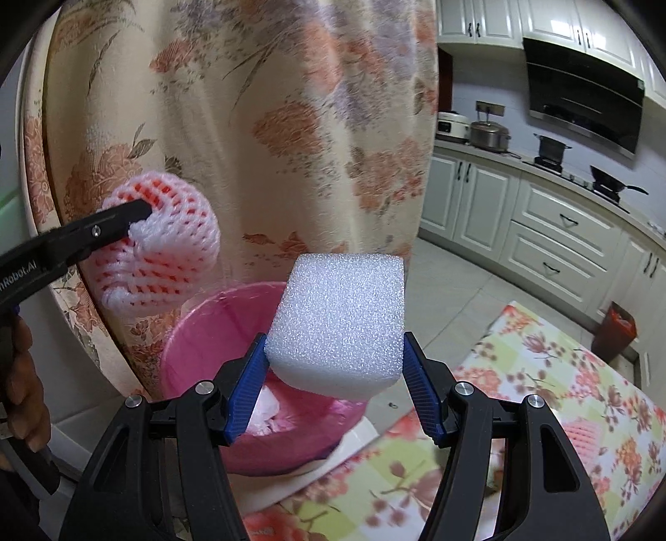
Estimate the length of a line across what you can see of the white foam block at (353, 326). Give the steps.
Real size ≈ 5.8 cm
Edge pixels: (272, 324), (403, 328)
Apparent size = sqrt((403 - 272)^2 + (328 - 324)^2) = 131 px
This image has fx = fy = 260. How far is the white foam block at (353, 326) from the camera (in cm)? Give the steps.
Distance from the camera = focal length * real size / apparent size = 260 * 5.8 / 131 = 11.5 cm
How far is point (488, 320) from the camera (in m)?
1.19
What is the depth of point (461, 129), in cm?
142.9
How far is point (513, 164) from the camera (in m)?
1.12
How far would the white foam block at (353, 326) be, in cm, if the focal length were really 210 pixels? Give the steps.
Distance from the camera = focal length * real size / apparent size = 210 * 5.8 / 131 = 9.3 cm
